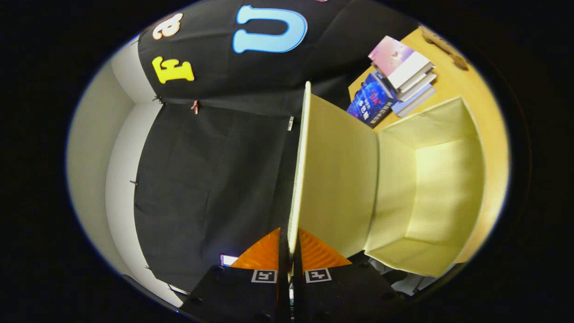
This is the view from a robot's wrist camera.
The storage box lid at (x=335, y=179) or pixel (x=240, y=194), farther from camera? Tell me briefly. Pixel (x=240, y=194) lies farther out.
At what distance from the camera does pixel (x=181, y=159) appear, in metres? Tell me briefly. The depth is 0.788 m.
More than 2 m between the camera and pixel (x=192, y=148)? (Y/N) N
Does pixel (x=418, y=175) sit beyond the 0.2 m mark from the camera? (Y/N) Y
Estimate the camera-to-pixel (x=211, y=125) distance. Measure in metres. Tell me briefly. Approximately 0.878 m.
